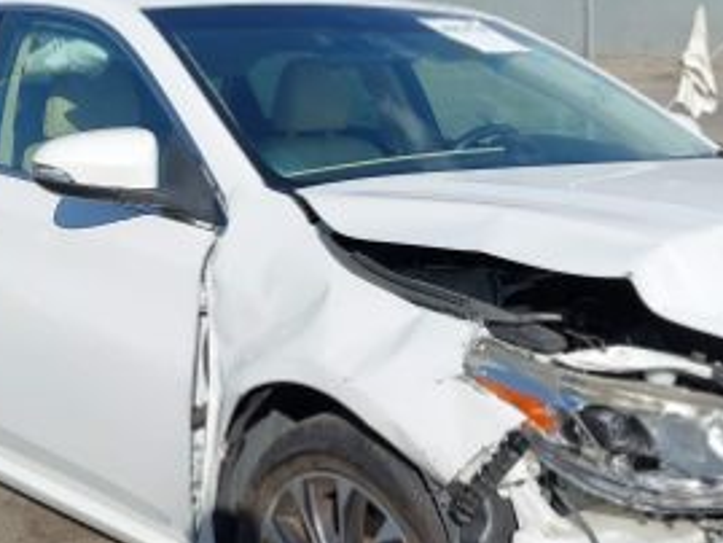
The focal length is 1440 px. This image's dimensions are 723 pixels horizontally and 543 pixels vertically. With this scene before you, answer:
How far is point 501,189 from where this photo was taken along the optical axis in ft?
11.2

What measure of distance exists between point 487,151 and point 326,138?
18.2 inches

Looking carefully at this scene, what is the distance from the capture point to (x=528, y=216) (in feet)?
10.1

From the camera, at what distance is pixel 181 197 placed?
3.57m

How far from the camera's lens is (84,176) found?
345 centimetres

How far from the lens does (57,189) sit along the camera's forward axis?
11.8ft

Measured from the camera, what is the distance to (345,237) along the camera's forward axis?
3262 millimetres

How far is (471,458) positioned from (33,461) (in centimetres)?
184

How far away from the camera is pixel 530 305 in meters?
3.26

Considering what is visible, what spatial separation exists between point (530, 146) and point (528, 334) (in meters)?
1.21

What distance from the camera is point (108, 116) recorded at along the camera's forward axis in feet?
13.1

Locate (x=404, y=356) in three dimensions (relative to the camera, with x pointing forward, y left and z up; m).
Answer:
(2.94, -0.09, -0.17)

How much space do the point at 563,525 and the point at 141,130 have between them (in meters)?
1.55

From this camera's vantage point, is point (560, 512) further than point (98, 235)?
No

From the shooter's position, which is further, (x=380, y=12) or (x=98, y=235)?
(x=380, y=12)

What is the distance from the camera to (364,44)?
423 centimetres

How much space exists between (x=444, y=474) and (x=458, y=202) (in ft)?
2.31

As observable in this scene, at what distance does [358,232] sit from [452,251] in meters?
0.21

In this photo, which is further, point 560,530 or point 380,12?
point 380,12

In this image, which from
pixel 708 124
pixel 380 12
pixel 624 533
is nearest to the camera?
pixel 624 533

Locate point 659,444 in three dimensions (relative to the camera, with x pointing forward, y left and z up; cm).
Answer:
(266, -56, -32)

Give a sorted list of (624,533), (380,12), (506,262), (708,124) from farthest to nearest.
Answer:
(708,124) → (380,12) → (506,262) → (624,533)

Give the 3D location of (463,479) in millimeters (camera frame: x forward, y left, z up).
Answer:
(2767, -198, -403)
